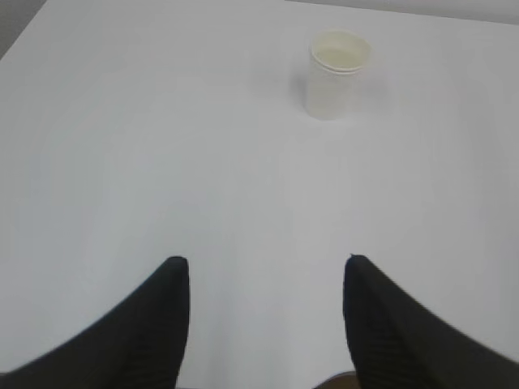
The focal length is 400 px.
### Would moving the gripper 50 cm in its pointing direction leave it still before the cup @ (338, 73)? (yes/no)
no

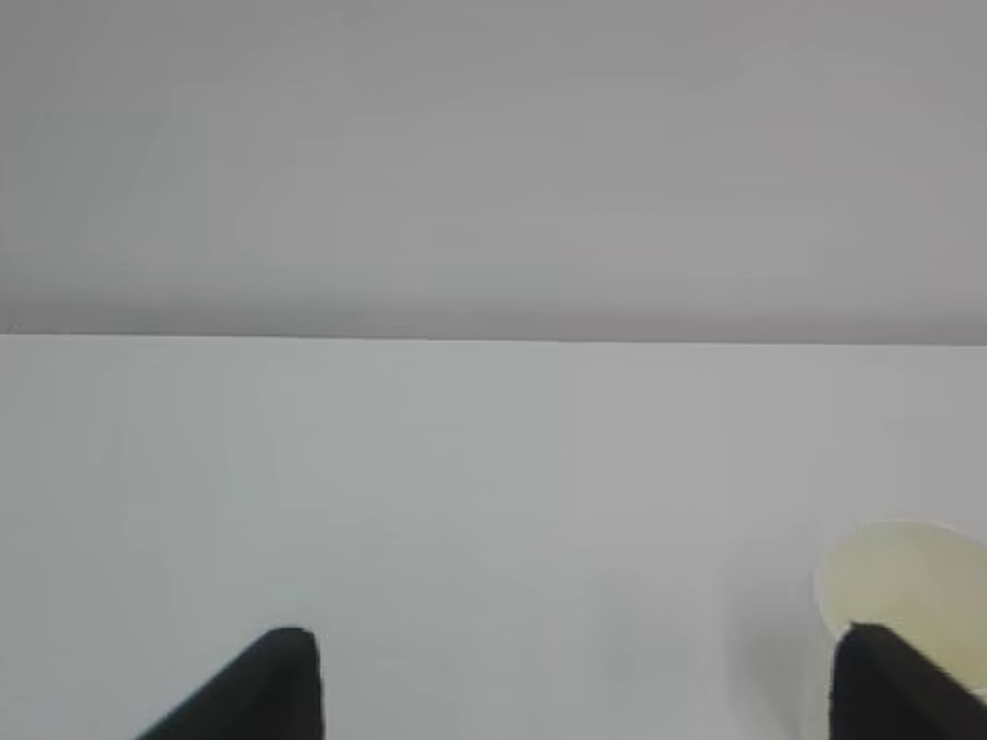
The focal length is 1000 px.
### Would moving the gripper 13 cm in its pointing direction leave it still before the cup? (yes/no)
yes

